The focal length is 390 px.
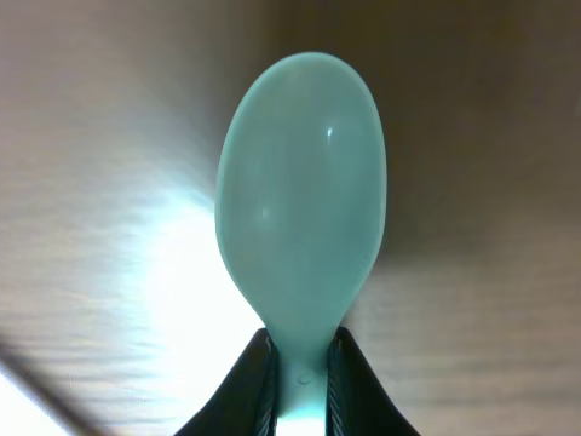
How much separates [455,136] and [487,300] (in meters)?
0.054

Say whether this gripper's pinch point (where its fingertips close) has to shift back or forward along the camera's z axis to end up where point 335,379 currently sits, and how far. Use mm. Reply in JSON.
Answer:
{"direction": "back", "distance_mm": 27}

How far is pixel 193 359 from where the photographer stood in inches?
5.28

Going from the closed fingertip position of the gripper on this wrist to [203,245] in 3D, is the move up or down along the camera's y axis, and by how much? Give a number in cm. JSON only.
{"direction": "up", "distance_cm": 2.6}

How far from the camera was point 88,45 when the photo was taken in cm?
9.9

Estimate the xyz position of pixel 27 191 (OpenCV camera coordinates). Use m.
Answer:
(-0.076, -0.008, 0.114)

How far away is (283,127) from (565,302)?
0.106 meters

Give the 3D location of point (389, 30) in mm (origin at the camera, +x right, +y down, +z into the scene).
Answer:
(24, -46, 95)

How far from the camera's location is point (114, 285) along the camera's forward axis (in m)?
0.125

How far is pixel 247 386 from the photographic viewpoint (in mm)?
65

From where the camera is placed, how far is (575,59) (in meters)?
0.096

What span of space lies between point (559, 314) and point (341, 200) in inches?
3.58

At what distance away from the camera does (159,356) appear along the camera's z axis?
0.134m

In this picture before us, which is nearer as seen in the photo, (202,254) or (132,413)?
(202,254)

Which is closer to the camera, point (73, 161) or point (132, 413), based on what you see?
point (73, 161)

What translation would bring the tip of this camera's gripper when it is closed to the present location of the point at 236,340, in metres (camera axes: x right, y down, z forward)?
(-0.019, 0.006, 0.036)

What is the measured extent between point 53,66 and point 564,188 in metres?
0.142

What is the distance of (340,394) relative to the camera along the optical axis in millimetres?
64

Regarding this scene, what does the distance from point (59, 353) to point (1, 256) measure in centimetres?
3.8

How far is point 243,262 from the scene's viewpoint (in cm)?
8.8

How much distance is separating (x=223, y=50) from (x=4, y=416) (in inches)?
6.00

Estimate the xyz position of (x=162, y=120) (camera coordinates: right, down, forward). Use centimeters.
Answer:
(-3.4, -2.6, 10.6)

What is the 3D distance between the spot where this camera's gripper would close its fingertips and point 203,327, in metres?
0.046

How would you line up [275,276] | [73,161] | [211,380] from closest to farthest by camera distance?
[275,276]
[73,161]
[211,380]

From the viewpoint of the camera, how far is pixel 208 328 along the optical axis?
0.425 feet

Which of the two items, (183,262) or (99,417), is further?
(99,417)

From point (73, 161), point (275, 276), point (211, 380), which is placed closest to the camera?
point (275, 276)
